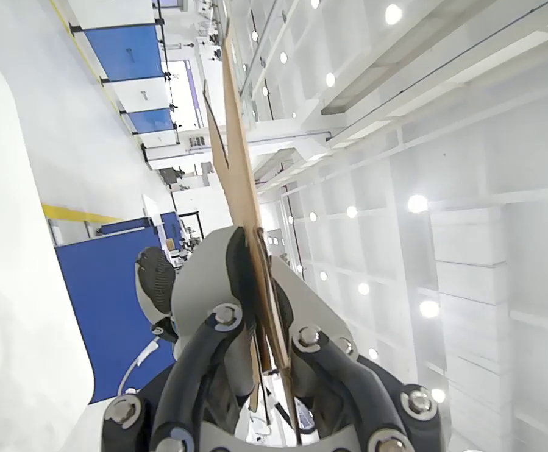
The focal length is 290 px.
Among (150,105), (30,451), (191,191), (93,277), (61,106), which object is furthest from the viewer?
(191,191)

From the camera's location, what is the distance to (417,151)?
418.1 centimetres

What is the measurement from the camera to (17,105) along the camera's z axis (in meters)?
1.960

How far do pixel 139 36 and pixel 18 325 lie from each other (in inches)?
181.26

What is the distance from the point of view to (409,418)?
2.53 inches

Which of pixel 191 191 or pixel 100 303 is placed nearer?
pixel 100 303

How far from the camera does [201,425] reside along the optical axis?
0.201 feet

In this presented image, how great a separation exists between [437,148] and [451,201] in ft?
2.388

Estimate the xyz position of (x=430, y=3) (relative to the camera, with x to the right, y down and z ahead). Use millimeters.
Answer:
(1638, -2334, 3125)

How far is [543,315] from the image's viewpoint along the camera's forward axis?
2904 mm

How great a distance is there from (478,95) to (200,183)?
5444mm

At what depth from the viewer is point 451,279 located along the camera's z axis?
12.816ft

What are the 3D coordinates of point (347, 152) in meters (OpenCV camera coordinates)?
(1.419, -1.402, 5.738)

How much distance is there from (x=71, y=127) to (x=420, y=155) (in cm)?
421.4

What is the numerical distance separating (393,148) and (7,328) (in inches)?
193.58

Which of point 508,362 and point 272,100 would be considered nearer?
point 508,362

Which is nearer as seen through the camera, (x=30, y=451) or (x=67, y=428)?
(x=30, y=451)

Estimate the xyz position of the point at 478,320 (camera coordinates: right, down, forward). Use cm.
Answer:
(272.4, 124.1, 361.6)

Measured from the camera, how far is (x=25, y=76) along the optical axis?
2.161m

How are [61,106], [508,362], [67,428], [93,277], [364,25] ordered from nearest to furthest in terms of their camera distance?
[67,428]
[93,277]
[61,106]
[508,362]
[364,25]

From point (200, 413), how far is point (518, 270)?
416.4cm

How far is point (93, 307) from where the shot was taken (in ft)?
3.342

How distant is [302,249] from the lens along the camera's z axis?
25.510 feet
